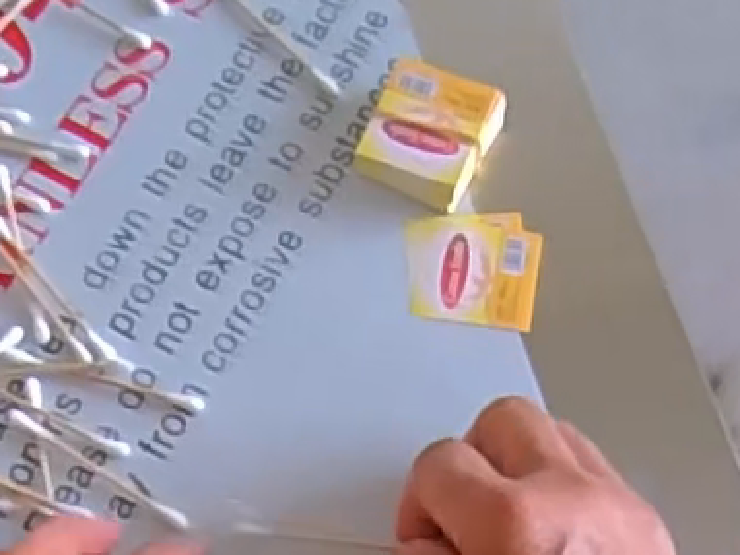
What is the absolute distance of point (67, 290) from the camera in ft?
1.44

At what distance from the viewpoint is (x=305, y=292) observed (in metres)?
0.44

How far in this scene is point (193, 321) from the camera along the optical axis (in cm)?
43.5

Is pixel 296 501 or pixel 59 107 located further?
pixel 59 107

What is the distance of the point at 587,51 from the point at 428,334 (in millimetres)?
665

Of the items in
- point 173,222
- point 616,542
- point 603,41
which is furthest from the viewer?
point 603,41

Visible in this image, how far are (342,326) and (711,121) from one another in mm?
680

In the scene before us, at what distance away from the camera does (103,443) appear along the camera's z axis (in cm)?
41.6

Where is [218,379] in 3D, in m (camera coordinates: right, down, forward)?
(-0.053, 0.036, 0.426)

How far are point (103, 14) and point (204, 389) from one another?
0.16 meters

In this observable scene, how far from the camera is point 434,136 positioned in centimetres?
43.8

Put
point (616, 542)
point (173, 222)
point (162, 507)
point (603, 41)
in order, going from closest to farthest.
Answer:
point (616, 542)
point (162, 507)
point (173, 222)
point (603, 41)

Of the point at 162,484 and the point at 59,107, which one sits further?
the point at 59,107

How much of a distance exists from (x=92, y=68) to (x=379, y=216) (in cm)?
13.1

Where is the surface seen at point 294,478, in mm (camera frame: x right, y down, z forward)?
(-26, 70, 412)

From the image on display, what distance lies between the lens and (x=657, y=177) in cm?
100.5

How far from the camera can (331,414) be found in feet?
1.38

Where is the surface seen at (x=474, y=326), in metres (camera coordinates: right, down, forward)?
(0.038, 0.018, 0.428)

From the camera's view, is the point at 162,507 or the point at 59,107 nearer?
the point at 162,507

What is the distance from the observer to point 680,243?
0.98 metres

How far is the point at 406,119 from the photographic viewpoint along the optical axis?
441 millimetres

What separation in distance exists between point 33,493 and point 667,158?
723 millimetres

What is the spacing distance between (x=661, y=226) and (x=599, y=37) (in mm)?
176
